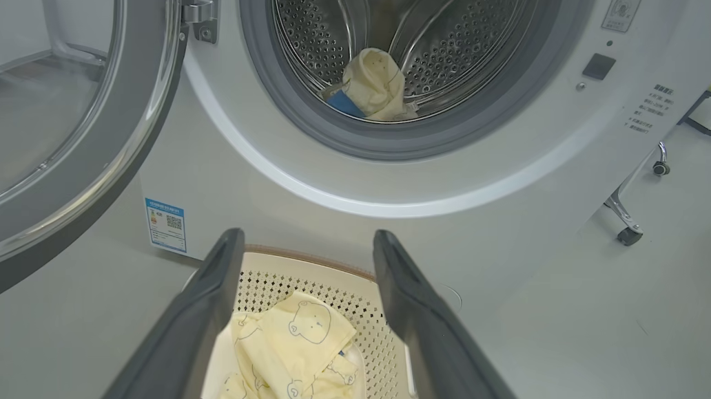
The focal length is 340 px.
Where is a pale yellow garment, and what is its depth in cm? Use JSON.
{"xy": [291, 389], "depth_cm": 42.4}
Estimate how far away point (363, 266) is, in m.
0.523
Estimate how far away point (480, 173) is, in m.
0.416
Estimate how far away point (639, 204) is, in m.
1.114
